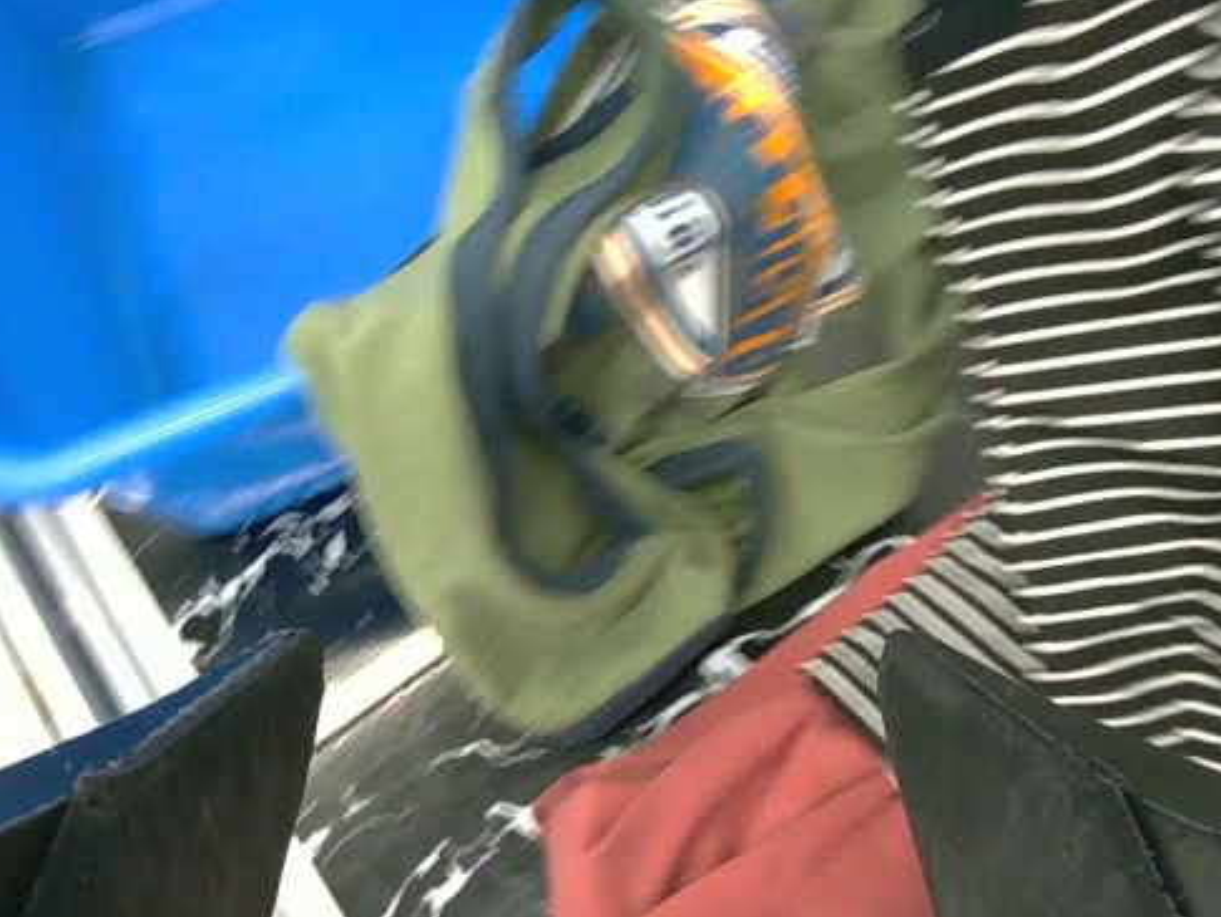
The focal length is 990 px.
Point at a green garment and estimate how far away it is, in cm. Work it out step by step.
Location: (576, 513)
Opposite edges: (487, 59), (852, 539)
Span in the image = sqrt((852 - 487)**2 + (539 - 59)**2) = 603 px
True span ~ 23.0 cm
Depth = focal length * true span / span in the image = 990 * 23.0 / 603 = 37.8 cm
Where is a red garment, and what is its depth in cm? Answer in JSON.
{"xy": [737, 890], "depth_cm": 32.3}
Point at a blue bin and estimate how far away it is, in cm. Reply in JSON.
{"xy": [167, 126], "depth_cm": 52.6}
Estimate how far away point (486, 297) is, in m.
0.299
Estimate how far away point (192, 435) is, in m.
0.316
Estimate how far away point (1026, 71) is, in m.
0.254
